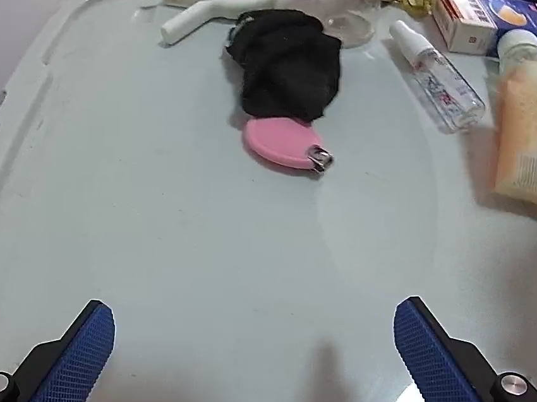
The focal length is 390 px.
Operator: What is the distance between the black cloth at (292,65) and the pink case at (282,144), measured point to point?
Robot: ~4.6 cm
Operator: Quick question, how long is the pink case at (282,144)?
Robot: ~4.9 cm
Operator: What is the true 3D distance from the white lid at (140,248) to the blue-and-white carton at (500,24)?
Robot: ~28.3 cm
